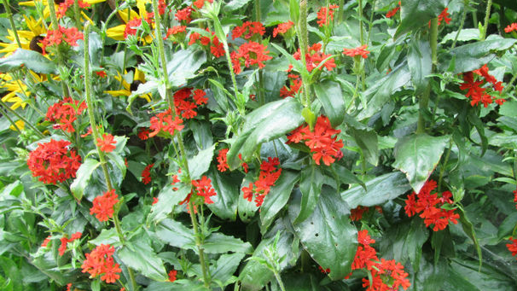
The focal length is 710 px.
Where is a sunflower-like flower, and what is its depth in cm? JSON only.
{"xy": [130, 85], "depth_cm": 137.7}
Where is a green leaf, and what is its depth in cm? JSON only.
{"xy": [328, 233], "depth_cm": 89.1}
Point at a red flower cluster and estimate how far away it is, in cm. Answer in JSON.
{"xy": [319, 141], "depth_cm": 84.1}
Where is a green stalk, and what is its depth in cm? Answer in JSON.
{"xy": [95, 125], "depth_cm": 95.2}
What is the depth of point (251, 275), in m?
0.97
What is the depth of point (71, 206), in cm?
115.8
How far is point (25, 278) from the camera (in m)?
1.35
